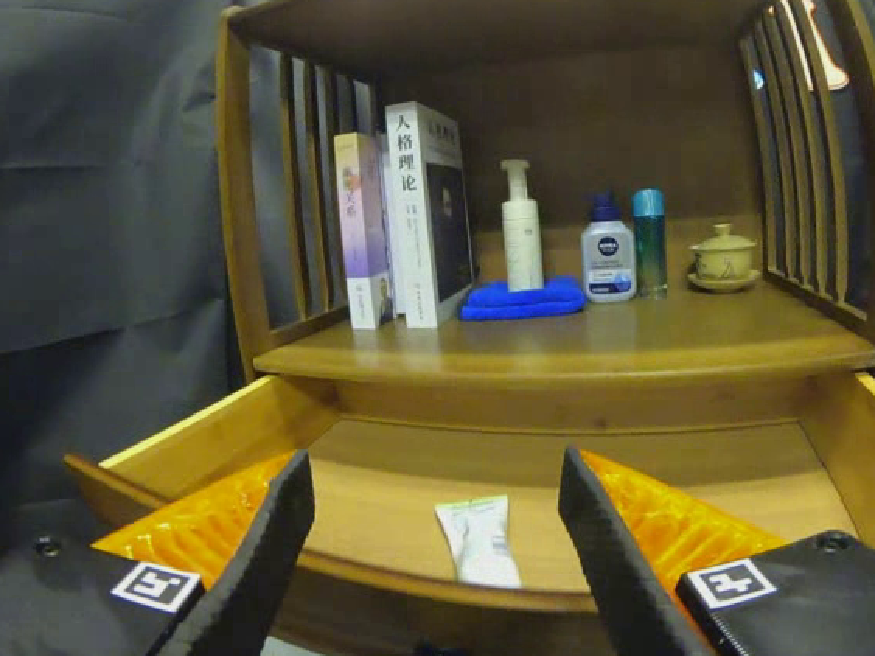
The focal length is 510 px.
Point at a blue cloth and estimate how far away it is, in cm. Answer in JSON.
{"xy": [560, 297], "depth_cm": 52.1}
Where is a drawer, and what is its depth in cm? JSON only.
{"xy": [801, 453], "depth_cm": 32.0}
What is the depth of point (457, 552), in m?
0.29
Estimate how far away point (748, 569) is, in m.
0.06
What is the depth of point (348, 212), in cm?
52.8
